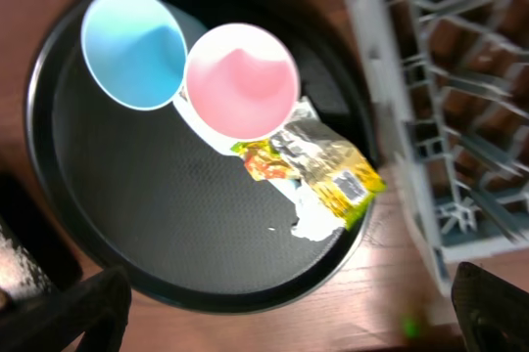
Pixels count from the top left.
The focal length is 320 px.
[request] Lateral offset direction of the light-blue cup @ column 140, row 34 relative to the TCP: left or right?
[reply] Left.
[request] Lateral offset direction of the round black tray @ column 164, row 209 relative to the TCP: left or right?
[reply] Left.
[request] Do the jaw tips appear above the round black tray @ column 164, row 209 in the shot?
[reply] No.
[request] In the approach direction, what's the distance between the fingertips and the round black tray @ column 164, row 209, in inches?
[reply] About 9.3 inches.
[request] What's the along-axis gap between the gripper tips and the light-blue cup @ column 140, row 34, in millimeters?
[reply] About 209 millimeters.
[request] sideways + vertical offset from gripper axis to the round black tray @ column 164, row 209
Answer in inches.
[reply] 5.7 inches to the left and 4.5 inches down.
